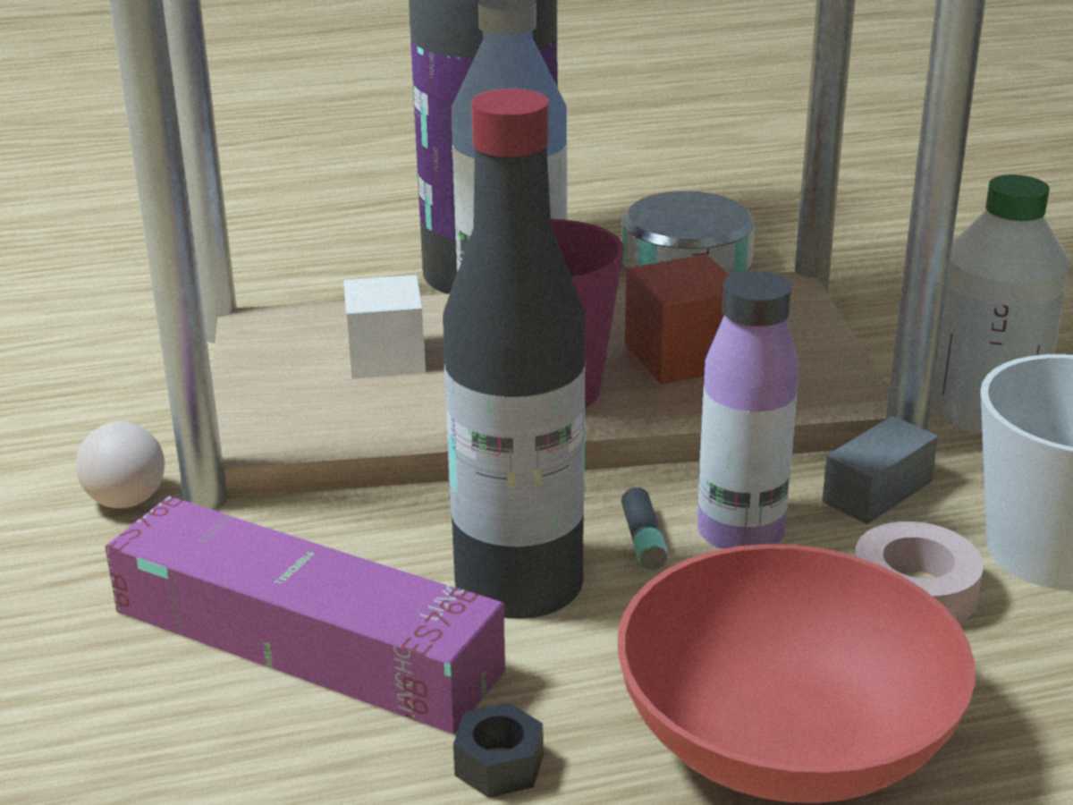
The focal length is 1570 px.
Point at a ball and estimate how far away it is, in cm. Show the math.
Pixel: (120, 464)
Edges: (89, 495), (150, 434)
Apparent size = √((150 - 89)² + (495 - 434)²) = 86 px
Real size ≈ 4.1 cm
Distance from the camera = focal length × real size / apparent size = 1570 × 4.1 / 86 = 74.8 cm
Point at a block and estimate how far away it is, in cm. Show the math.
Pixel: (673, 315)
Edges: (675, 381), (677, 259)
Apparent size = √((677 - 675)² + (381 - 259)²) = 122 px
Real size ≈ 6.9 cm
Distance from the camera = focal length × real size / apparent size = 1570 × 6.9 / 122 = 88.8 cm
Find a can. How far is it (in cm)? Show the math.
Pixel: (688, 230)
Edges: (622, 226), (753, 235)
Apparent size = √((753 - 622)² + (235 - 226)²) = 131 px
Real size ≈ 8.3 cm
Distance from the camera = focal length × real size / apparent size = 1570 × 8.3 / 131 = 99.5 cm
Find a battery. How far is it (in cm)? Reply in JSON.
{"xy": [644, 529], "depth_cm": 73.8}
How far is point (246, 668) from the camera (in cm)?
67.5
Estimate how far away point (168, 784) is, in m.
0.61
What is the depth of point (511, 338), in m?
0.63
